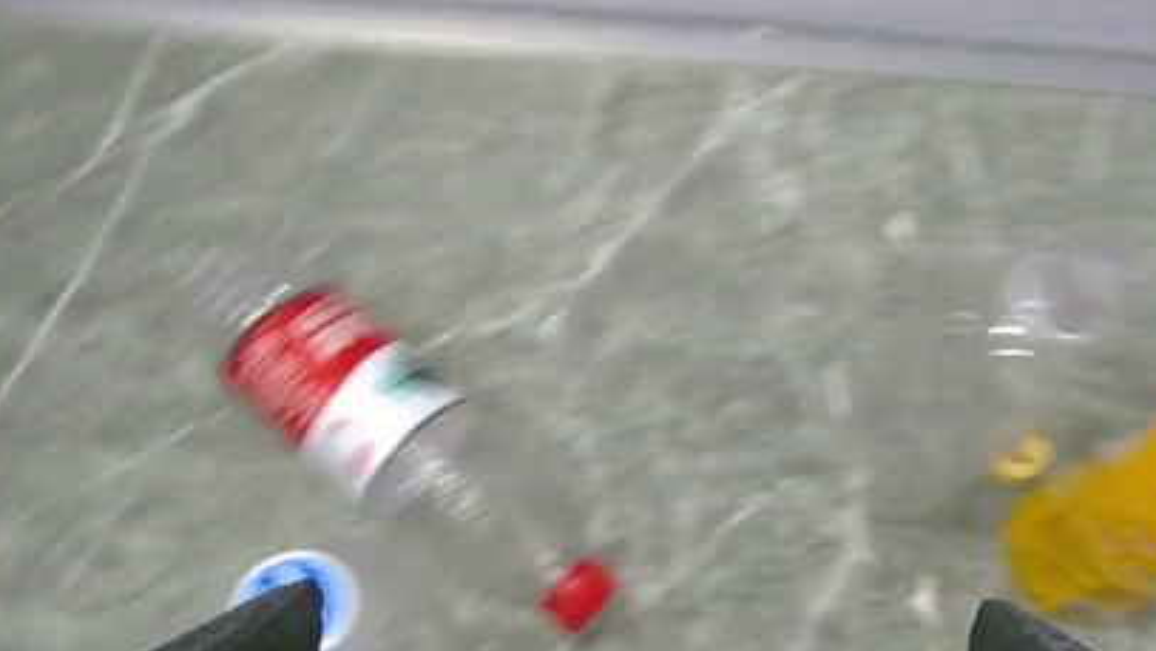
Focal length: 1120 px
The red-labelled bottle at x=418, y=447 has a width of 5.9 cm.
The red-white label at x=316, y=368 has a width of 8.0 cm.
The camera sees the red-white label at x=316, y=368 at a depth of 46.0 cm.
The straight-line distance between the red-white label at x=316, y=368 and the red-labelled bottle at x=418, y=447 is 5.4 cm.
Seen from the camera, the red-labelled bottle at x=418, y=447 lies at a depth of 45.7 cm.
